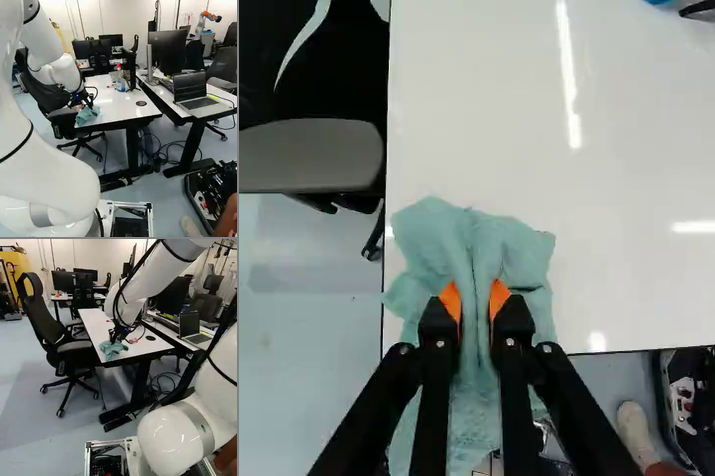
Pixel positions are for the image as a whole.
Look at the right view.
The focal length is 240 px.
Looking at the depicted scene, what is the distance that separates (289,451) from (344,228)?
936 millimetres

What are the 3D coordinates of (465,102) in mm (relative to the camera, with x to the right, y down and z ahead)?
(-15, -175, 313)

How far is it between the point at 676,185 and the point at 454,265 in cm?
30.6

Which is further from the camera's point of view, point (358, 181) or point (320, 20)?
point (320, 20)

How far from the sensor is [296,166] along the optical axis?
28.2cm

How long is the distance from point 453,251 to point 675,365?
113.6 centimetres

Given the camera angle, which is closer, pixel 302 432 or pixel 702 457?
pixel 702 457

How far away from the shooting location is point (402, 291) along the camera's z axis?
0.179m

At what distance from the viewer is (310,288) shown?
1.013 m

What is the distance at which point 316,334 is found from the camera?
97.5 cm

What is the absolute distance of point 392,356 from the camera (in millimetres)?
116

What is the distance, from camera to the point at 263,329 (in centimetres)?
97.1

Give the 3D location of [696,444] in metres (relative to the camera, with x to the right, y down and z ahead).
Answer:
(0.778, 0.732, 0.786)

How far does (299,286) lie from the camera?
1.014 meters

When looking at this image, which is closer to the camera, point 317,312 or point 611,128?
point 611,128

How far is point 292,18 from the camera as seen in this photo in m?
0.517

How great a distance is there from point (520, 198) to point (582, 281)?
0.119 metres
